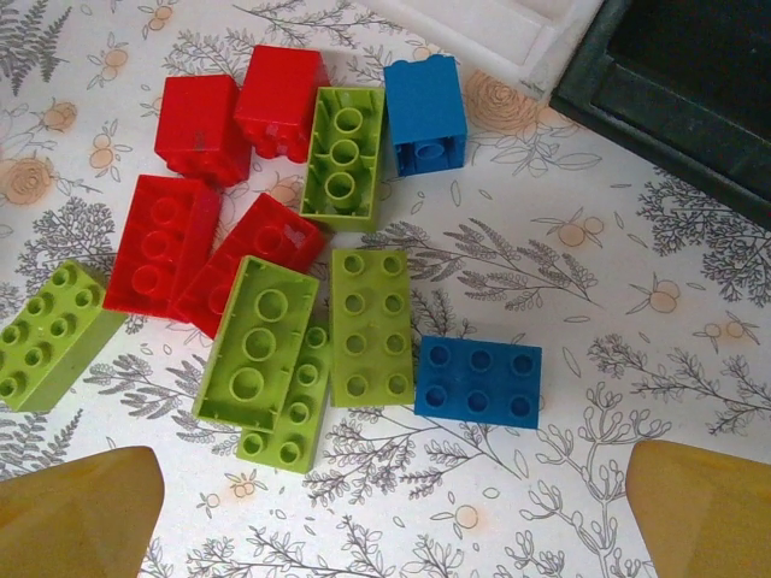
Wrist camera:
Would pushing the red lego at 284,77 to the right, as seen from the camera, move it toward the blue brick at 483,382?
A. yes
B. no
A.
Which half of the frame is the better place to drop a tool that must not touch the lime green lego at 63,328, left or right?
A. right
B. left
A.
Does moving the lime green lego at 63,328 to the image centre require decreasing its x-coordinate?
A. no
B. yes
A.
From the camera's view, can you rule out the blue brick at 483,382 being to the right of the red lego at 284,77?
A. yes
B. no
B.
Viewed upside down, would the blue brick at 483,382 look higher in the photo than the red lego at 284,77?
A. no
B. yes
B.
